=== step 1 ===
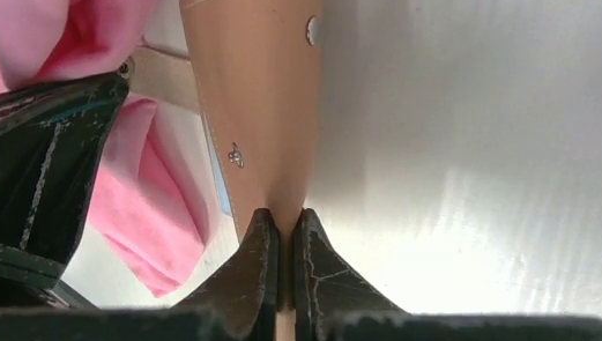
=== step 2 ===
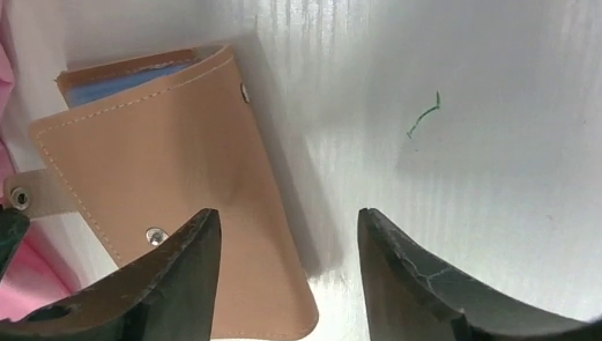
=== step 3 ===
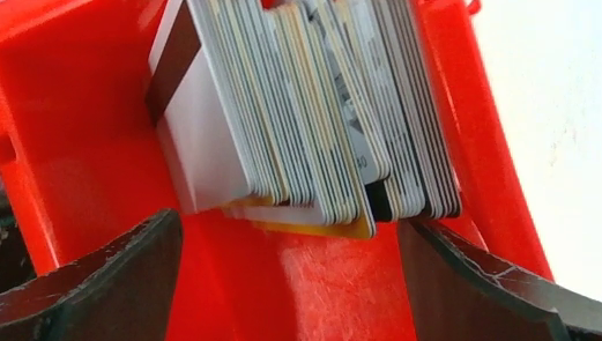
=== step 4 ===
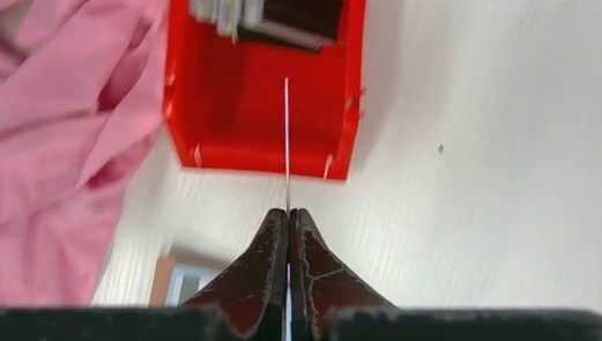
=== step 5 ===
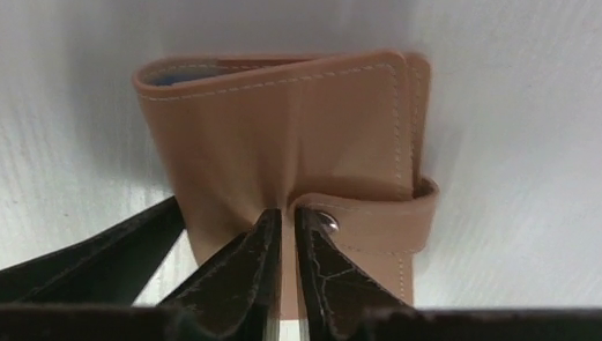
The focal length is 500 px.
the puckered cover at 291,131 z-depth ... 13 cm
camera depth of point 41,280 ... 12 cm
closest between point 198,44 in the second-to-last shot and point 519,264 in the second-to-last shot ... Point 198,44 in the second-to-last shot
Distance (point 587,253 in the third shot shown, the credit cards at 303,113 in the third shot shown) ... 12 cm
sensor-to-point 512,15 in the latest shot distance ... 12 cm
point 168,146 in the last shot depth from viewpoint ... 14 cm
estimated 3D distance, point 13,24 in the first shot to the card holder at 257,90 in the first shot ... 9 cm
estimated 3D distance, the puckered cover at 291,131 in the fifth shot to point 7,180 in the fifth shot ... 11 cm
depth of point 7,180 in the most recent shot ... 18 cm
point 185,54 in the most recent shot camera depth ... 14 cm
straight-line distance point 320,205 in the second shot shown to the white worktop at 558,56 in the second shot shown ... 9 cm
